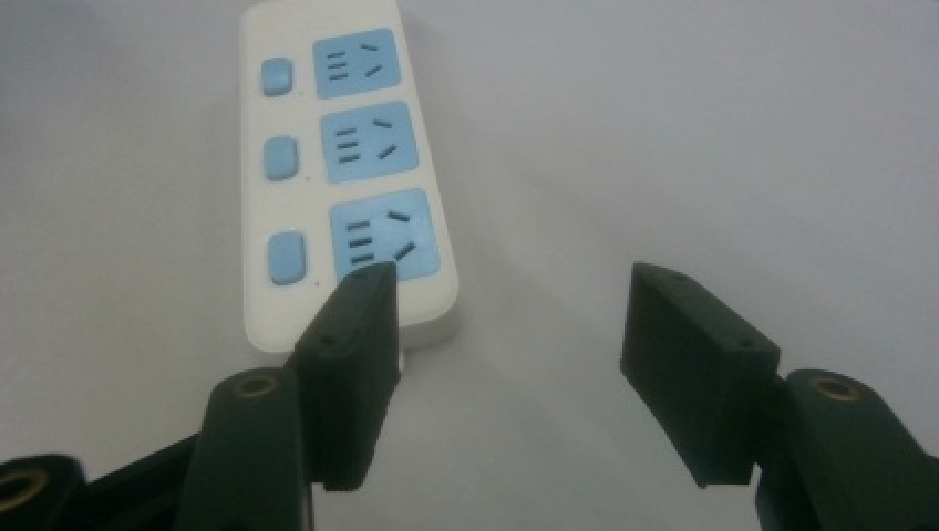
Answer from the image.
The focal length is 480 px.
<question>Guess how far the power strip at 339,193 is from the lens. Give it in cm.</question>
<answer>About 17.2 centimeters from the camera.</answer>
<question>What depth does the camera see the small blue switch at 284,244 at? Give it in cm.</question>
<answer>About 16.3 centimeters.</answer>
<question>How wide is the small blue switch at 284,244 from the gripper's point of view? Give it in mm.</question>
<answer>Approximately 12 millimeters.</answer>
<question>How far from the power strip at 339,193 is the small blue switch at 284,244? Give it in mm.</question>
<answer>It comes to 26 millimeters.</answer>
